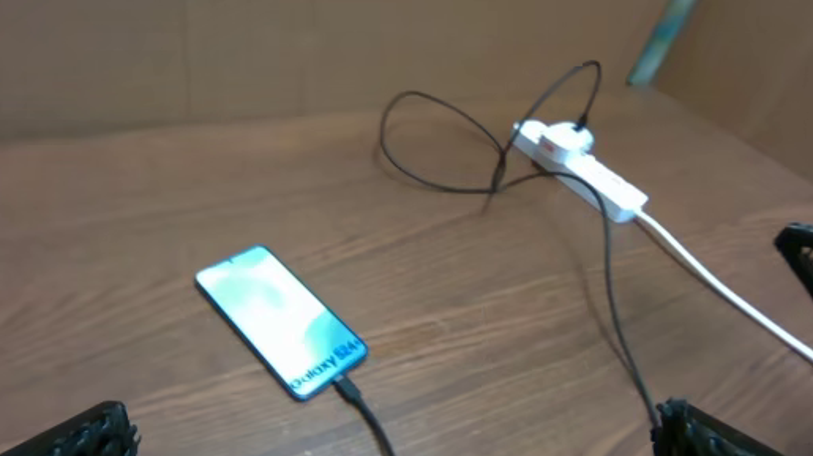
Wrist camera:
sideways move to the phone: 59 millimetres left
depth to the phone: 415 millimetres
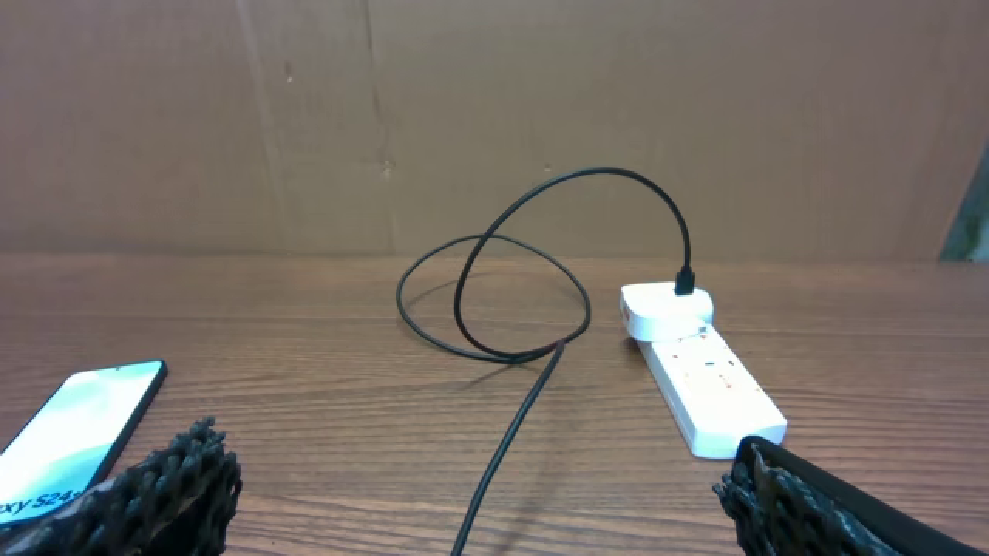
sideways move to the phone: 291 millimetres left
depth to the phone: 338 millimetres
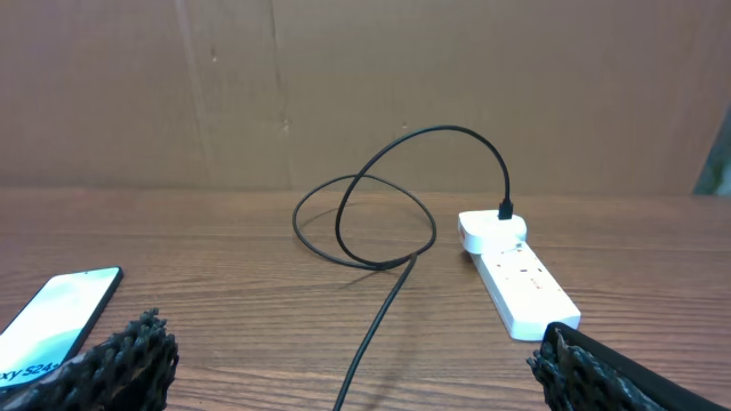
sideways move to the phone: 292 millimetres left
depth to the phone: 336 millimetres
